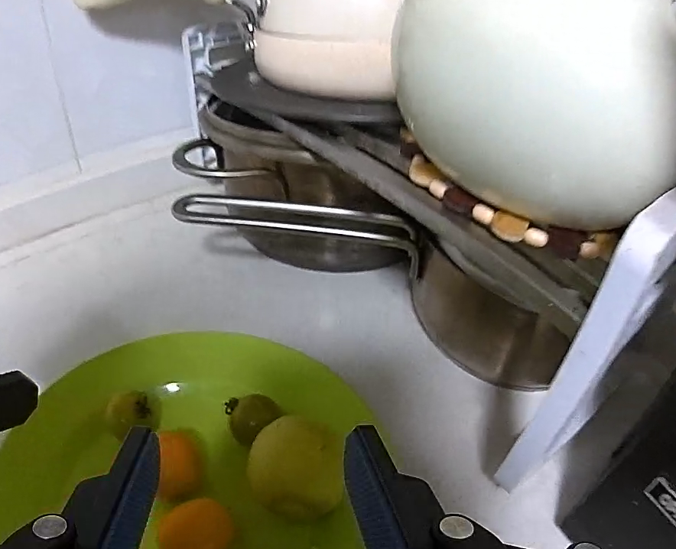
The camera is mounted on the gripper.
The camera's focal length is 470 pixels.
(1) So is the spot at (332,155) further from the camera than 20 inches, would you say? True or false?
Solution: false
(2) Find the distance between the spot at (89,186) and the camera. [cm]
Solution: 40.5 centimetres
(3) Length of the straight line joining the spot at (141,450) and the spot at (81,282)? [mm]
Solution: 303 millimetres
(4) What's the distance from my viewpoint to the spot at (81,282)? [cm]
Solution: 34.9 centimetres
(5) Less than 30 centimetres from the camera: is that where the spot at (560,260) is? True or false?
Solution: true
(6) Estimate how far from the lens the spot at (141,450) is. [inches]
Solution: 3.8 inches
